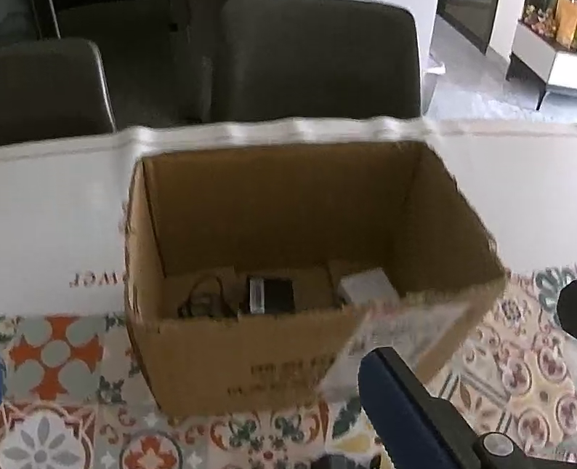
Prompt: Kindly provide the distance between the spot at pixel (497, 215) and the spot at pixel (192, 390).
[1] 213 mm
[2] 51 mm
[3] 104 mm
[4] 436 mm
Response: [4] 436 mm

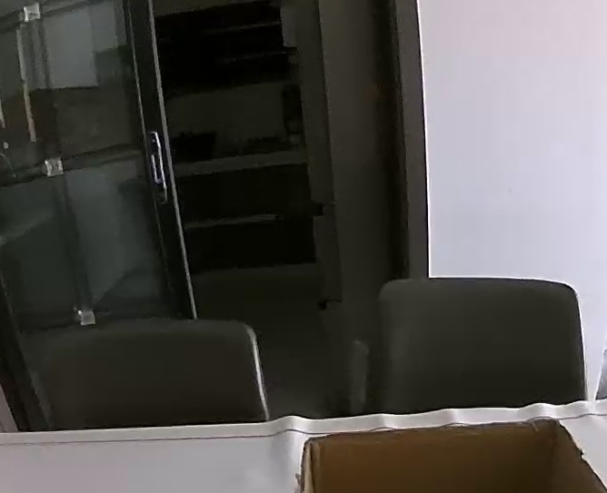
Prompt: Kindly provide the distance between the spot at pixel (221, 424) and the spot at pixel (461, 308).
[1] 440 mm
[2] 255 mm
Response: [1] 440 mm

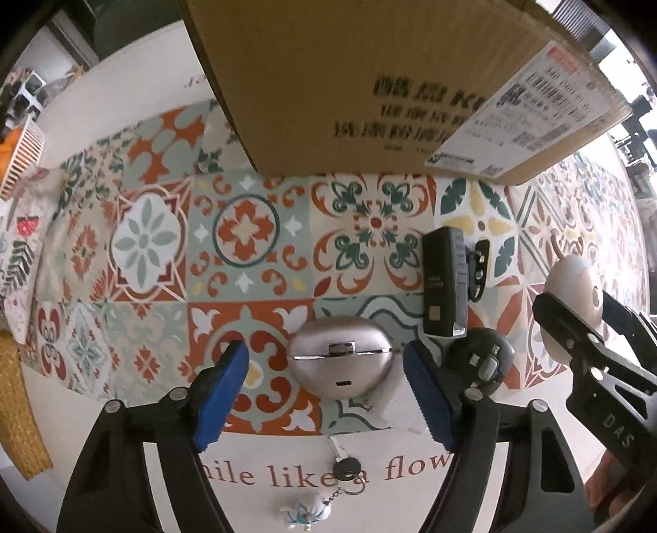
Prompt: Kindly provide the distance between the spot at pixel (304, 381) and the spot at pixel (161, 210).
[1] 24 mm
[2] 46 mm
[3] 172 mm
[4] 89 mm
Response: [3] 172 mm

